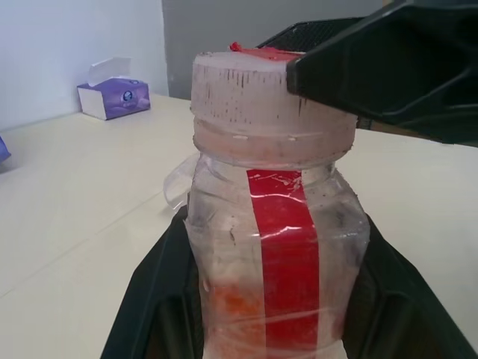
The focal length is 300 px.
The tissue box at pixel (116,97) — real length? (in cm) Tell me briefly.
Roughly 14.3 centimetres.
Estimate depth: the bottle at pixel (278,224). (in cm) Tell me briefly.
5.8 centimetres.
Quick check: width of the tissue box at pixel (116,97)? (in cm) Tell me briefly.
It's about 8.2 centimetres across.
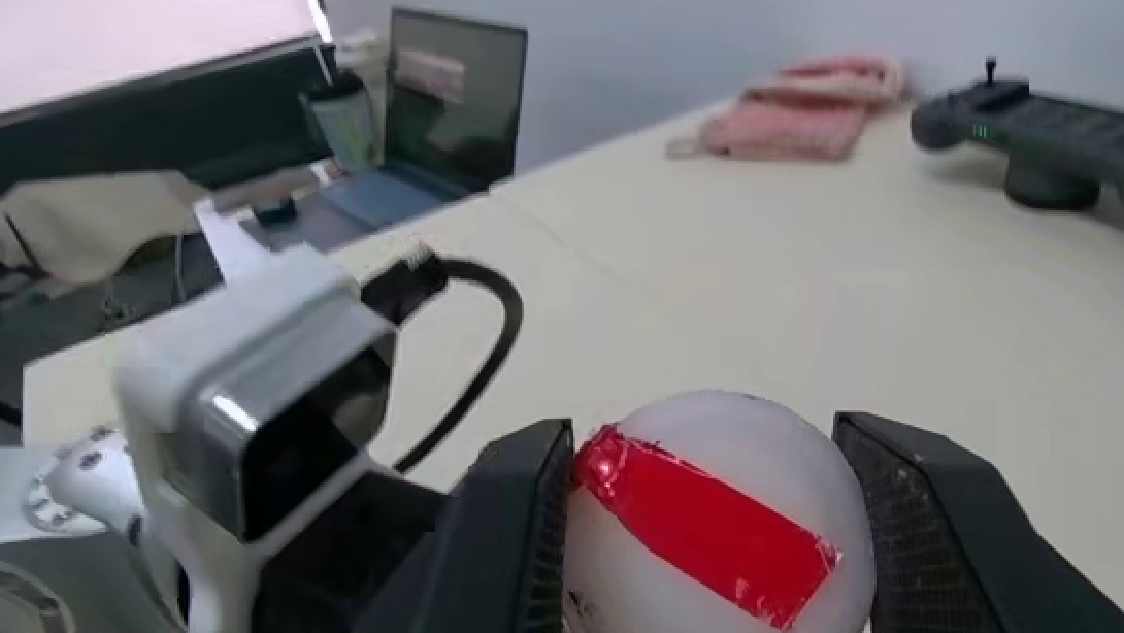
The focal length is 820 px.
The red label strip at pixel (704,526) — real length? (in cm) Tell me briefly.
Roughly 2.9 centimetres.
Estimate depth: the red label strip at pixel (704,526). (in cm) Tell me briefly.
8.3 centimetres.
